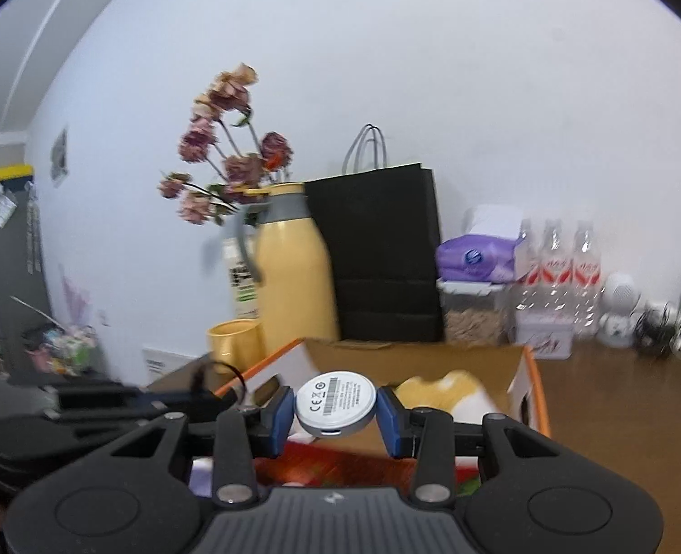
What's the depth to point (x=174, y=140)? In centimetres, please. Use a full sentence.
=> The camera is separated from point (x=174, y=140) by 95.7 centimetres.
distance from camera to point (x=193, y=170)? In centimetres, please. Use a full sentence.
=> Point (x=193, y=170) appears at a camera distance of 93.6 centimetres.
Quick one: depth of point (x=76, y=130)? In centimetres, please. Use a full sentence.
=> The range from the camera to point (x=76, y=130) is 130.8 centimetres.
